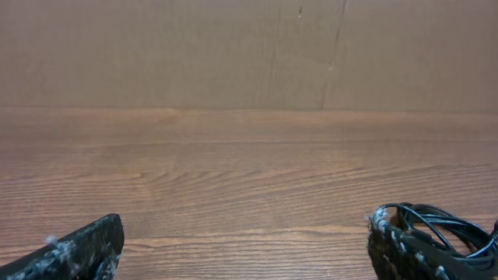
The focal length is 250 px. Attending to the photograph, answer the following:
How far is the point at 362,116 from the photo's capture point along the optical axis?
0.64 m

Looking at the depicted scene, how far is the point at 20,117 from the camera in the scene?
50.7cm

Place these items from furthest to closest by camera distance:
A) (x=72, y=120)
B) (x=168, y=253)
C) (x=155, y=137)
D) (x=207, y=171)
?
1. (x=72, y=120)
2. (x=155, y=137)
3. (x=207, y=171)
4. (x=168, y=253)

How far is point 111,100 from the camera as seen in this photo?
0.57 metres

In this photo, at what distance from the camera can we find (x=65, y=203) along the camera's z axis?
32.0 centimetres

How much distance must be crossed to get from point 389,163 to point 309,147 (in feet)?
0.47

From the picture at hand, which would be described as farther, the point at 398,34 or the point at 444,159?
the point at 398,34

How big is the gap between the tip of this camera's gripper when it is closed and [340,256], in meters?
0.23

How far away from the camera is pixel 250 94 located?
0.61 meters

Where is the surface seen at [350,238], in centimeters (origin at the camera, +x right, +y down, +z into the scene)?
(12.1, 11.9, 30.3)

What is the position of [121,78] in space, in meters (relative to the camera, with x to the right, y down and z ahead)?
(-0.281, -0.136, 0.552)

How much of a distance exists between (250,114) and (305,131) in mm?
140

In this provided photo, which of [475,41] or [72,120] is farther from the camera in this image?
[475,41]

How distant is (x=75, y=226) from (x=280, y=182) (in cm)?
26.9

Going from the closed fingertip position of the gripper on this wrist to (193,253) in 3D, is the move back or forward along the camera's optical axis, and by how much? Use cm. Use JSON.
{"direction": "forward", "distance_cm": 17.7}

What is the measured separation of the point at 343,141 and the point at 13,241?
520mm

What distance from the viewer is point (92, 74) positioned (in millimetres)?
539

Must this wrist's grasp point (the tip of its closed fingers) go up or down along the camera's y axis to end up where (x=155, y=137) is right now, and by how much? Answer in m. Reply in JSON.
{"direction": "up", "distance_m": 0.039}

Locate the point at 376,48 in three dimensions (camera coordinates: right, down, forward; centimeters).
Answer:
(30.5, -22.3, 60.5)

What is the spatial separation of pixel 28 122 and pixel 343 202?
1.965 feet

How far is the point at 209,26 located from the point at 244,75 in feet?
0.42

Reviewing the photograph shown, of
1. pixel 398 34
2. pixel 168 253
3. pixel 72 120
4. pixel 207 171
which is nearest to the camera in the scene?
pixel 168 253

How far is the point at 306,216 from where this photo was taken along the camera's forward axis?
33.1 centimetres

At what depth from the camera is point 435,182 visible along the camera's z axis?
1.354 ft

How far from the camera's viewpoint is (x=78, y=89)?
549mm

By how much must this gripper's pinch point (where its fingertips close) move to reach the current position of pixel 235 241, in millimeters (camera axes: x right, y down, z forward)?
(-16, 82, 194)

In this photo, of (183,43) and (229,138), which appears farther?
(183,43)
